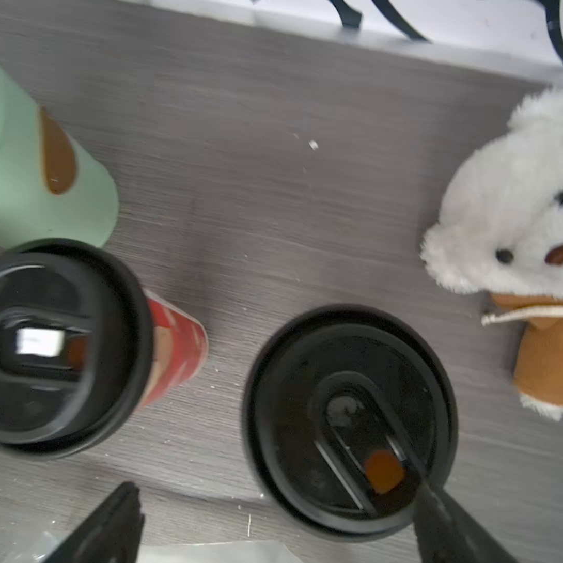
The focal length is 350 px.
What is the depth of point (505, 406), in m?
0.301
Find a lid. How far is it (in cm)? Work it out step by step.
Pixel: (349, 397)
Opposite edges: (280, 503), (418, 336)
Apparent size = √((418 − 280)² + (503 − 336)²) = 217 px
Physical size ≈ 8.0 cm
Distance = focal length × physical size ÷ apparent size = 350 × 8.0 ÷ 217 = 12.9 cm
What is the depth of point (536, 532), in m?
0.288
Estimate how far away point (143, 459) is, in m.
0.306
